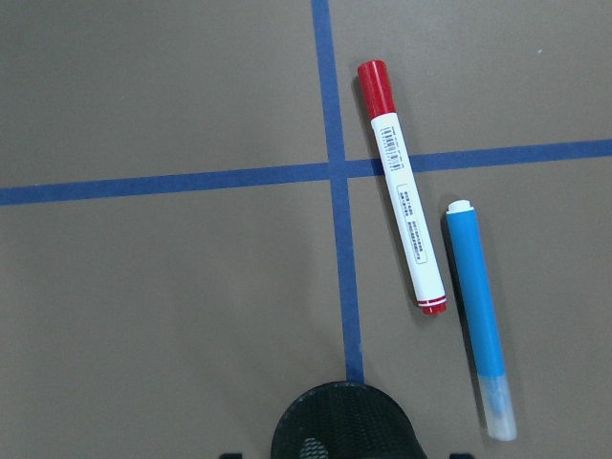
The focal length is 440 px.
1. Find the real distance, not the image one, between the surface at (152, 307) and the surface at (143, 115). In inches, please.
4.3 in
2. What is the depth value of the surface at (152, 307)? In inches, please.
9.8 in
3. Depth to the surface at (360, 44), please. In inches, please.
10.1 in
